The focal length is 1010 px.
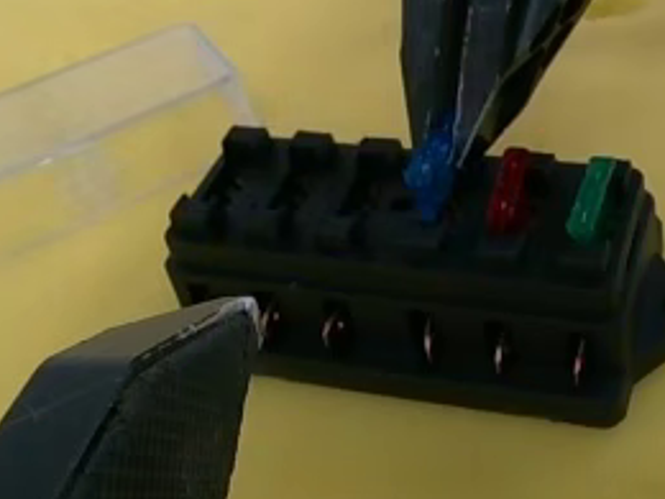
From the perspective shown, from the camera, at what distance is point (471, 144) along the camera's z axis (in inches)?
6.81

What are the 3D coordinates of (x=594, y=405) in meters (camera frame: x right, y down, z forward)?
(0.045, 0.026, 0.167)

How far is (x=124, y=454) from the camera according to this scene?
74 mm

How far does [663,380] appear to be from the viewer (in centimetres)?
17.6

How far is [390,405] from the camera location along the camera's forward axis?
18.6 cm

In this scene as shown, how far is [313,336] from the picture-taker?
0.193 m

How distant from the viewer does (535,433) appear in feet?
0.570

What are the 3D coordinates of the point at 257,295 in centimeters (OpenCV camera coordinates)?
(-1.4, 0.8, 19.4)

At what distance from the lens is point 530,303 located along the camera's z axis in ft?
0.543

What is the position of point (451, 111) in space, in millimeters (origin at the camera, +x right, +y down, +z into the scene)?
(21, -25, 175)

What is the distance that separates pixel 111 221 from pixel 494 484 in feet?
0.392

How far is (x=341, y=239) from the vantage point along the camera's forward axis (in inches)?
7.00

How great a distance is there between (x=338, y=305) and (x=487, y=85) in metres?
0.048

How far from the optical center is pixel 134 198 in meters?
0.249

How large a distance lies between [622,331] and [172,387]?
0.100m
